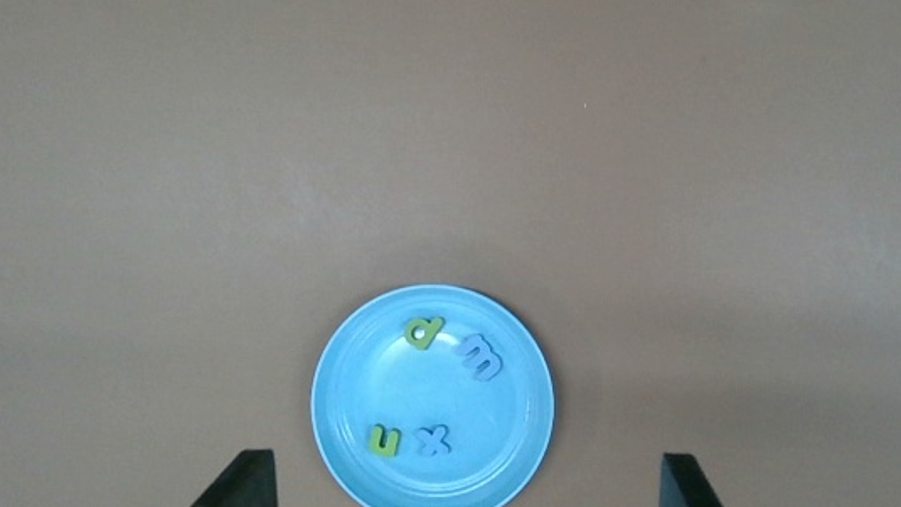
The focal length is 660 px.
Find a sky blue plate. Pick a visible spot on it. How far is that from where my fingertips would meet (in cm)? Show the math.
Where the fingertips would meet: at (467, 489), depth ≈ 16.4 cm
Sky blue plate: at (430, 408), depth ≈ 55.5 cm
Forward = object depth − fingertip depth = 55.5 − 16.4 = 39.1 cm
Right of the fingertips ≈ -5.7 cm
Down from the fingertips ≈ 7.8 cm
Straight-line distance = √(forward² + right² + down²) = √(39.1² + (-5.7)² + 7.8²) = 40.3 cm
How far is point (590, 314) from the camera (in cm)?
56.0
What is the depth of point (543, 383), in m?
0.538
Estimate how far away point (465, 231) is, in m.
0.564
